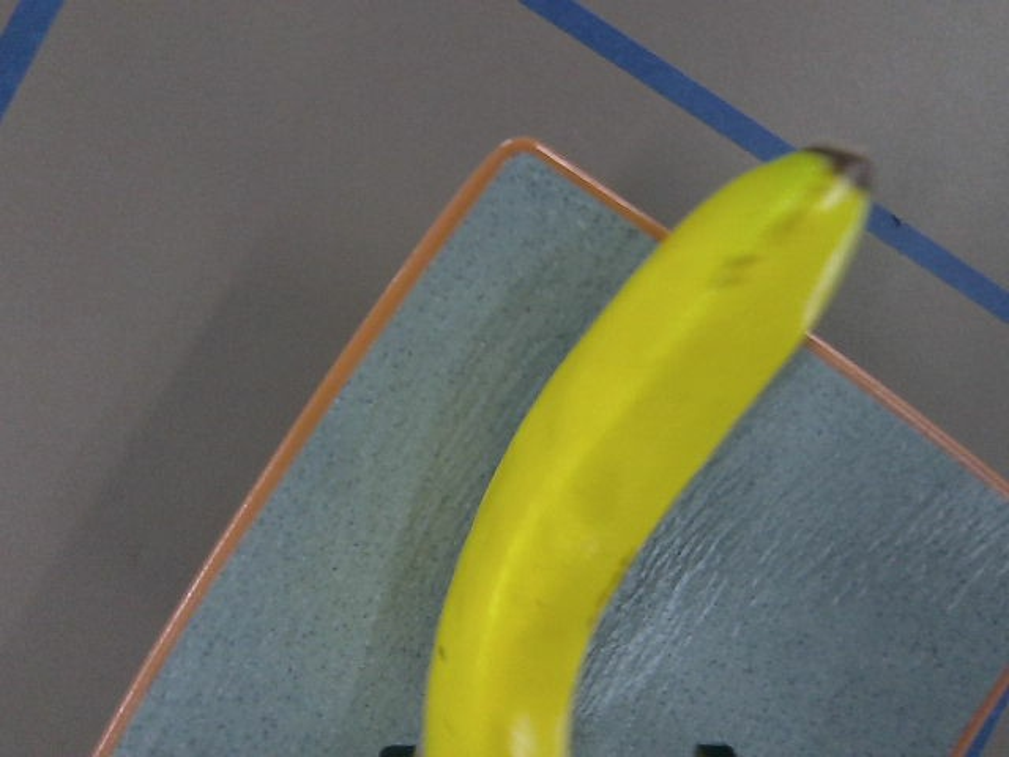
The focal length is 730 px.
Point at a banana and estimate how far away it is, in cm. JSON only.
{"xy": [716, 311], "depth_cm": 16.8}
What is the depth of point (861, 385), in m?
0.20
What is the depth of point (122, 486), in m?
0.23
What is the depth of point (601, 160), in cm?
24.4
